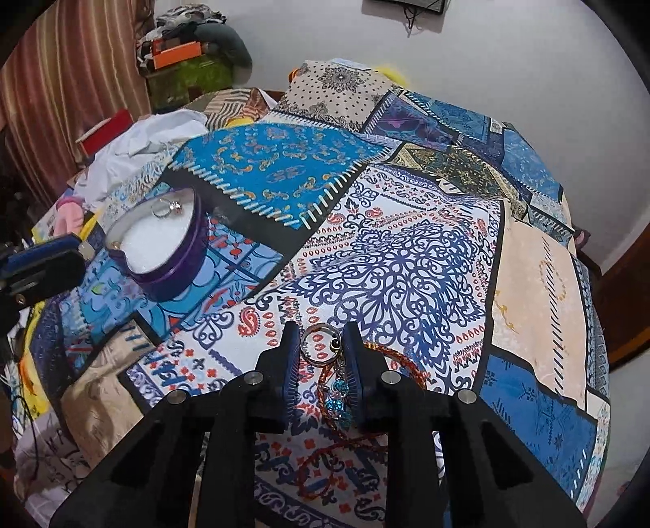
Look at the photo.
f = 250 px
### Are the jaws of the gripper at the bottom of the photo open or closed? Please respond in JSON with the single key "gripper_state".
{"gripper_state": "open"}

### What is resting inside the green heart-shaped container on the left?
The container is purple; a ring-like item.

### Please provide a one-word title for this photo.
Patchwork

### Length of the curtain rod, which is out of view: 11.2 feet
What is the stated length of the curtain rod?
The stated length of the curtain rod is 11.2 feet.

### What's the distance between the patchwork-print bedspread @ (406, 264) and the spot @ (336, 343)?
6.8 cm

